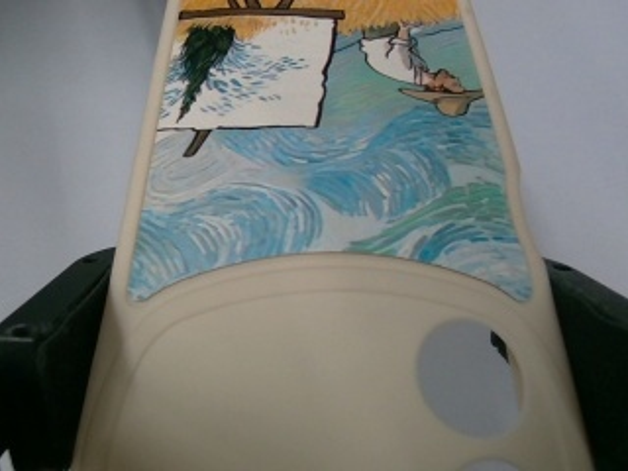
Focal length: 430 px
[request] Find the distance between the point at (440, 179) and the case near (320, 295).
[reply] The distance of the point at (440, 179) from the case near (320, 295) is about 3.2 centimetres.
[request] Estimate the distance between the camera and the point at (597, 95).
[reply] Looking through the camera, the point at (597, 95) is about 21.6 centimetres away.
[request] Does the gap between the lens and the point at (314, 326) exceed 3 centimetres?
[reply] Yes
